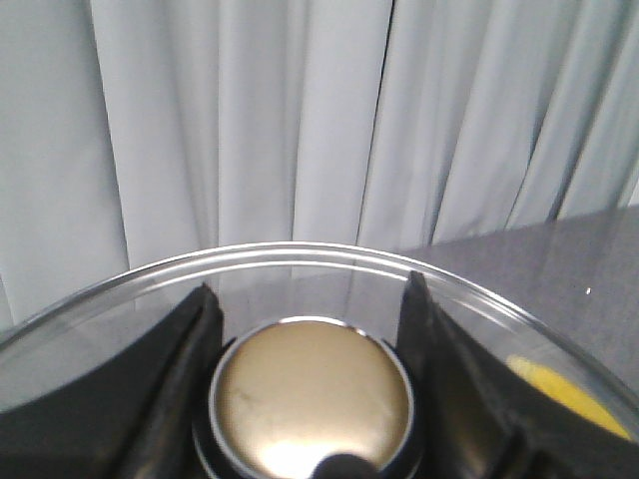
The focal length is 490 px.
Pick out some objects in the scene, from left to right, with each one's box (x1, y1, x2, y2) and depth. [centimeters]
- white curtain: [0, 0, 639, 327]; 45.8 cm
- clear glass bowl: [0, 242, 639, 440]; 17.5 cm
- yellow object: [506, 355, 632, 440]; 14.5 cm

